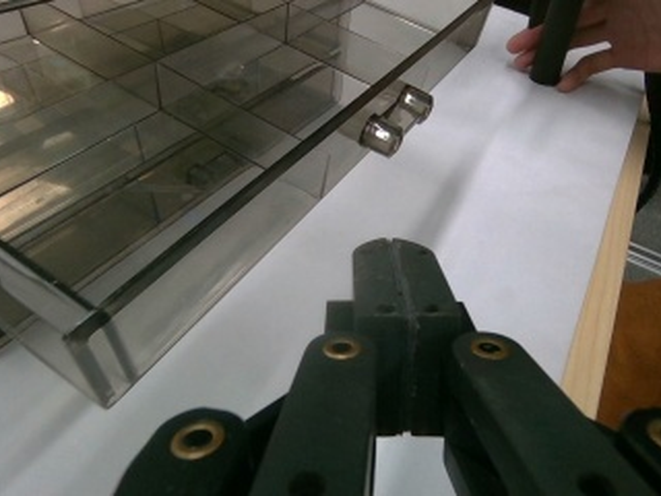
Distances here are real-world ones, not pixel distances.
The straight-line distance between pixel x=488, y=160 and pixel x=554, y=21 is 14.1 cm.
The picture puts pixel x=606, y=234 at a depth of 24.6 cm.
For pixel x=488, y=160 versus pixel x=554, y=21, the deeper object is pixel x=554, y=21.
Between pixel x=387, y=344 and pixel x=350, y=203, the more distant from the lens is pixel x=350, y=203.
From the viewpoint of this photo, pixel x=412, y=387 is 8.0 cm away.
The camera sees pixel x=583, y=174 at a depth of 28.0 cm.
Measured point to point, pixel x=387, y=344 and pixel x=606, y=234 are 22.3 cm apart.
